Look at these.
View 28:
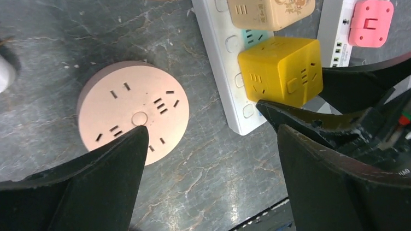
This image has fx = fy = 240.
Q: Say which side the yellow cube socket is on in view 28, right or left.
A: right
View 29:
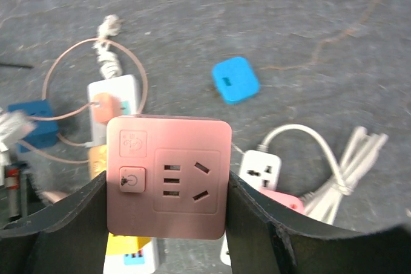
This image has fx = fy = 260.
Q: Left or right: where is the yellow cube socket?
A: left
